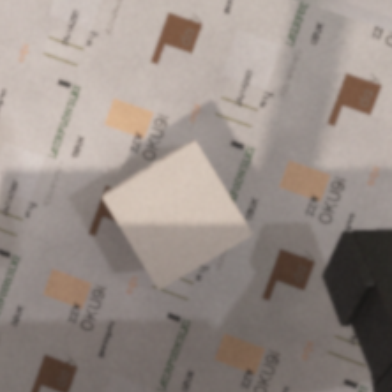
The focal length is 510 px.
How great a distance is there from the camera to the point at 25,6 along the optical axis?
134 mm

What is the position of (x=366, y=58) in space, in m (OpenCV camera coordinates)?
(0.044, -0.037, 0.147)

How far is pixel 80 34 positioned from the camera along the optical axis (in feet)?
0.447

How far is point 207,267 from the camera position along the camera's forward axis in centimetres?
14.5

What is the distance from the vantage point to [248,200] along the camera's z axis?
0.476ft

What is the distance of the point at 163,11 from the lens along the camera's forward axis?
139 mm

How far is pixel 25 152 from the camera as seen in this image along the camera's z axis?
0.136 m

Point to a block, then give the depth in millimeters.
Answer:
(177, 214), 118 millimeters

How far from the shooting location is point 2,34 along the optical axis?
0.133 m

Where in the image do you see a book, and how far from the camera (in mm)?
[92, 92], 138 mm

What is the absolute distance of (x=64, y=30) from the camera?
13.6 cm
